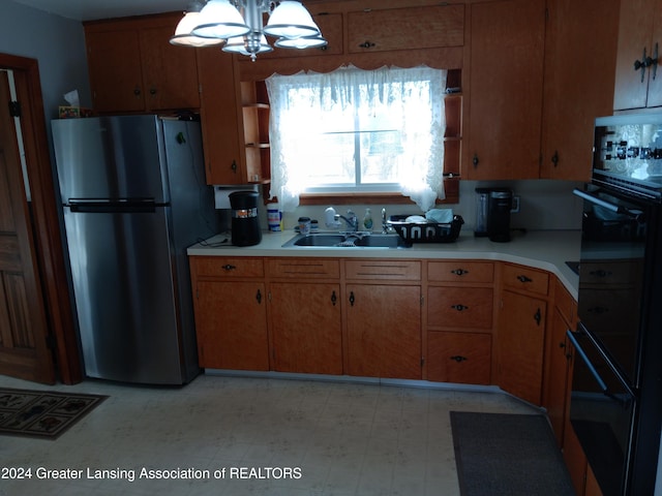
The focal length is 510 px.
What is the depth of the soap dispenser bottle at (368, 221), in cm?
338.7
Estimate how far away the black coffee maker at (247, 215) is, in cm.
310.4
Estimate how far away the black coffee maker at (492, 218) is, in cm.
295.5
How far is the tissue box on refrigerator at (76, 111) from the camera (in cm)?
300.4
